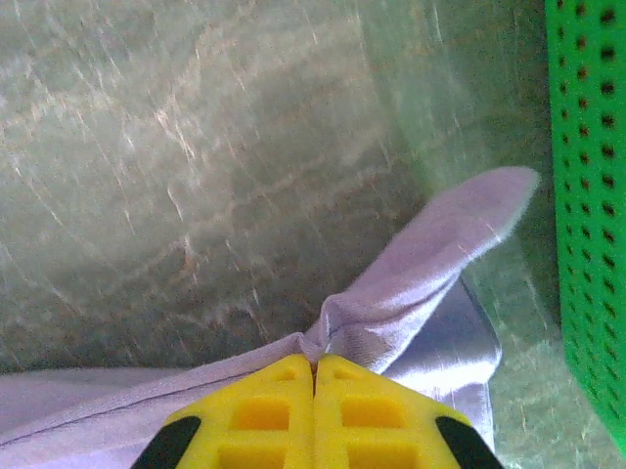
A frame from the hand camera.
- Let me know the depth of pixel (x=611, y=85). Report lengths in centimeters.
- 8.8 cm
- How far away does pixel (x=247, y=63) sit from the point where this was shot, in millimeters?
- 123 mm
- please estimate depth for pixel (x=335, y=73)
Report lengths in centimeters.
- 12.4 cm
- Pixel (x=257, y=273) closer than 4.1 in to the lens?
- no
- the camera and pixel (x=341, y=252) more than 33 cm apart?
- no
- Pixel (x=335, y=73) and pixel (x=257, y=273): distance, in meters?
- 0.076 m
